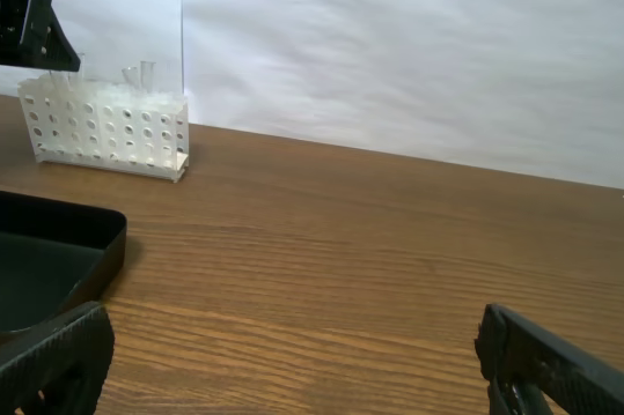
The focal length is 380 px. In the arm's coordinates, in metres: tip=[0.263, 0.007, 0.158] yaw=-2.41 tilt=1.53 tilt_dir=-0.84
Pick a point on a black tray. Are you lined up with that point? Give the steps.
Black tray: at (26, 252)
Going straight down, the gripper lands: below the picture
Offset right in the picture ≈ -0.223 m
Offset up in the picture ≈ 0.193 m
Picture right, in the arm's axes = (cos(yaw), sin(yaw)) = (cos(-2.41), sin(-2.41)) = (-0.744, -0.668)
Picture up, in the arm's axes = (-sin(yaw), cos(yaw)) = (0.668, -0.744)
Move = offset right × picture right + offset up × picture up = -0.223 × (-0.744, -0.668) + 0.193 × (0.668, -0.744) = (0.295, 0.005) m
Target = tip + move = (0.263, 0.007) + (0.295, 0.005) = (0.558, 0.012) m
Length of the move = √(0.295² + 0.005²) = 0.295 m
Lined up (within 0.02 m)? 0.295 ≥ 0.02, so no
